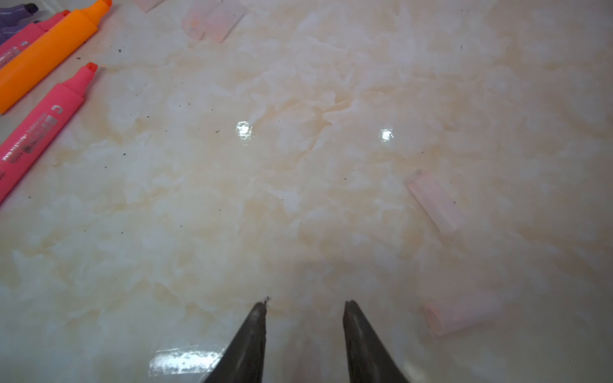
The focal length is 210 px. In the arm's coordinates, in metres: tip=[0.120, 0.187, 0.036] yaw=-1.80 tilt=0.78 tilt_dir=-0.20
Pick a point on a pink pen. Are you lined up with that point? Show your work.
Pink pen: at (62, 96)
Spot straight below the gripper: (304, 302)
Error right in the image: about -0.168 m
Error up in the image: about 0.127 m
Image right, in the arm's axes = (cos(yaw), sin(yaw)) = (cos(-1.80), sin(-1.80)) = (-0.227, -0.974)
Image up, in the arm's axes = (-sin(yaw), cos(yaw)) = (0.974, -0.227)
Move = error right * image right + error up * image up = -0.168 * (-0.227, -0.974) + 0.127 * (0.974, -0.227) = (0.162, 0.135) m
Target = tip + move = (0.120, 0.187) + (0.162, 0.135) = (0.282, 0.322) m
Length of the move = sqrt(0.162^2 + 0.135^2) = 0.211 m
Lined up (within 0.02 m)? 0.211 >= 0.02, so no
